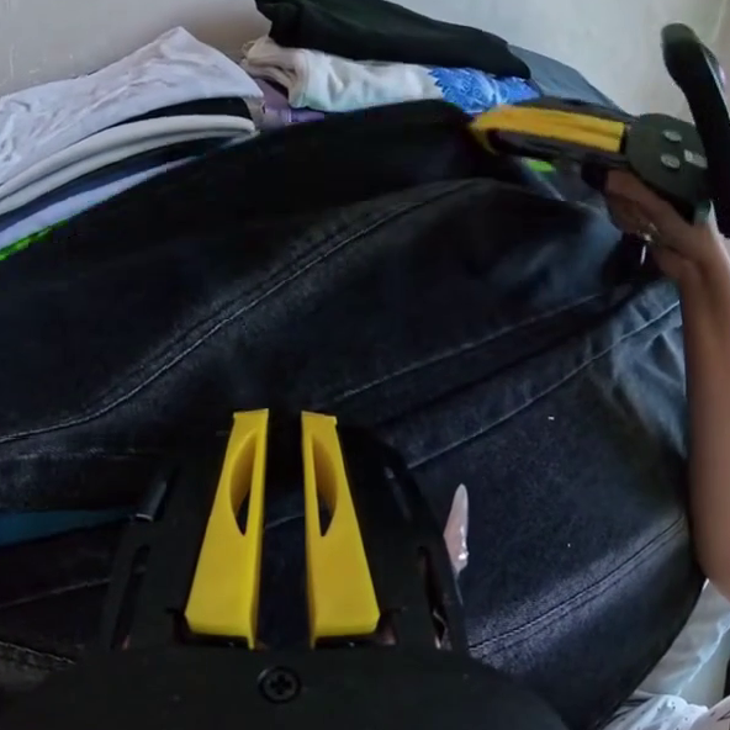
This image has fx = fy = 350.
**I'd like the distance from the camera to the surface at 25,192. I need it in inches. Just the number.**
9

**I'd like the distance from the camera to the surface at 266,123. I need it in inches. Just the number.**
16

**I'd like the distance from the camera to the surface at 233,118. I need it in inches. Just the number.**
13

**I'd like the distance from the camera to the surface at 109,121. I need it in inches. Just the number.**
10

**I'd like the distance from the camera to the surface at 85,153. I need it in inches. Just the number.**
10

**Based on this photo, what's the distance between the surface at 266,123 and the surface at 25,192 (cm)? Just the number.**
32

